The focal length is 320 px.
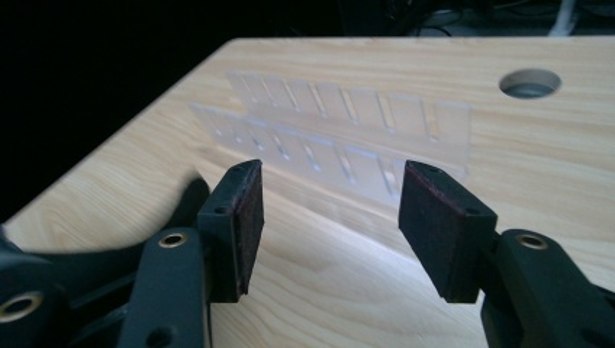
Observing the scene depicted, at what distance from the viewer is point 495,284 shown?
70mm

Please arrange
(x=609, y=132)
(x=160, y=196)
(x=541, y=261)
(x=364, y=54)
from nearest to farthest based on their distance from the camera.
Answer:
(x=541, y=261) < (x=609, y=132) < (x=160, y=196) < (x=364, y=54)

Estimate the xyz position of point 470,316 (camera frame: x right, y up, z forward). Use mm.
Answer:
(100, -88, 192)

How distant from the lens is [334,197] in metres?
0.285

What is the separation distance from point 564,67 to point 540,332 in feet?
1.155

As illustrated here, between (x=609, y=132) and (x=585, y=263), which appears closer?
(x=585, y=263)

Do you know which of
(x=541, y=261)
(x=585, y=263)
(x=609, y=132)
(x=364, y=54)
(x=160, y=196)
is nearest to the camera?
(x=541, y=261)

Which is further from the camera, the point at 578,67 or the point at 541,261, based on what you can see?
the point at 578,67

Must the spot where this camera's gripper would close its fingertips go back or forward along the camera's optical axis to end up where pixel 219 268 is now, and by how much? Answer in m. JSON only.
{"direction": "back", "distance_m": 0.036}

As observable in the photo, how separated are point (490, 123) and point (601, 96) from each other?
0.088 meters

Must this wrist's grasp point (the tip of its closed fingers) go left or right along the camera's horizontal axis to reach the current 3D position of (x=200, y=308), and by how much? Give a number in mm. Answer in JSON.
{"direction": "left", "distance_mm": 27}

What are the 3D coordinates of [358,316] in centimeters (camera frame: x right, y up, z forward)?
(3.5, -9.6, 21.2)

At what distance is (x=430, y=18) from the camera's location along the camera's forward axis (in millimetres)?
1383

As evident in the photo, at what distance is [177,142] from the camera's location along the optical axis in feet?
1.427

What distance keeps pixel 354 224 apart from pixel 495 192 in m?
0.110

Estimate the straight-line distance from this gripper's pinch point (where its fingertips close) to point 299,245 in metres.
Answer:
0.160

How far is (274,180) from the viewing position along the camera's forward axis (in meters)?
0.324

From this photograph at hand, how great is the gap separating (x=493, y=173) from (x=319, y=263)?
0.156m

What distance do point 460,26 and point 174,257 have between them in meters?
1.592

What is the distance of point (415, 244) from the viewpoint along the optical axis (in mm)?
96

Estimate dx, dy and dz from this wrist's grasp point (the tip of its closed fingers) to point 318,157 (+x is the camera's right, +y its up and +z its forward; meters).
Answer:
(0.001, 0.020, 0.153)

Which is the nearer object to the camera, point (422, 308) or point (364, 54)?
point (422, 308)

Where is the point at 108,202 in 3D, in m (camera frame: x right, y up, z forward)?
(-0.250, -0.036, 0.394)

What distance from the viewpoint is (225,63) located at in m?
0.559

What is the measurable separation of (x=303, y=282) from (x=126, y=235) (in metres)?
0.220

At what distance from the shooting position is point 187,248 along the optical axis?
67 mm

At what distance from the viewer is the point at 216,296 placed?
0.078 m
